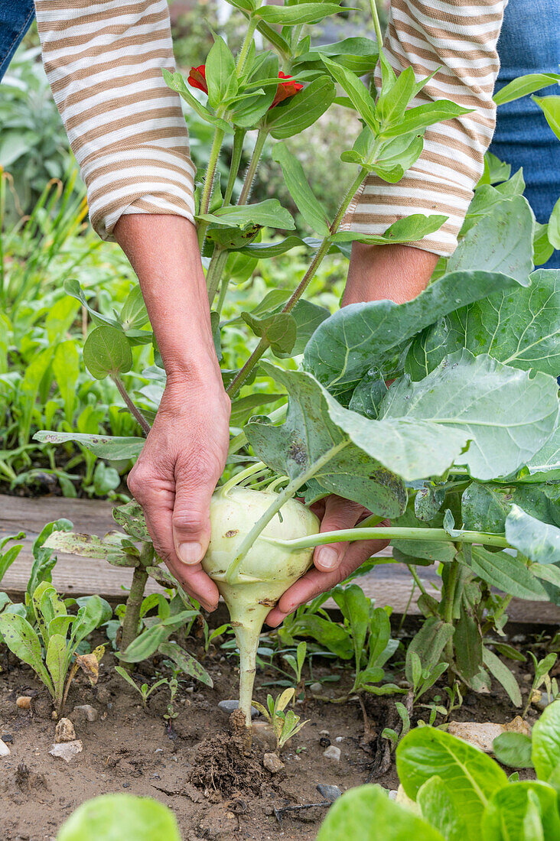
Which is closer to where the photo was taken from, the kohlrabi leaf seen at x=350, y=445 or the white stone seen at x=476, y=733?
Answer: The kohlrabi leaf
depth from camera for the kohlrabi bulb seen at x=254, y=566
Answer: About 0.835 m
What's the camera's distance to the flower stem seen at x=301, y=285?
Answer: About 0.904 m
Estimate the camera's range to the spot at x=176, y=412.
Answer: About 0.834 m
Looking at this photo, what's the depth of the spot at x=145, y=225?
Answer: About 0.842 m
